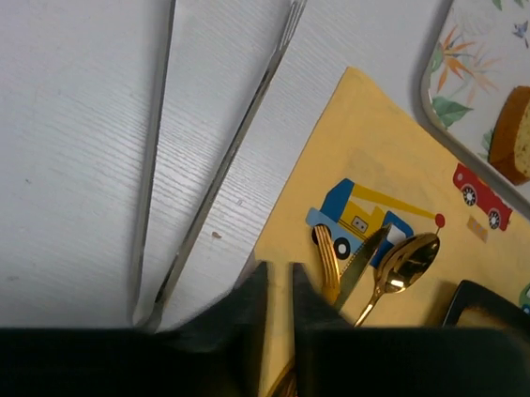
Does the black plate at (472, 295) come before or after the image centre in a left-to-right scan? after
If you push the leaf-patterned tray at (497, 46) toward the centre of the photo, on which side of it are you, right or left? right
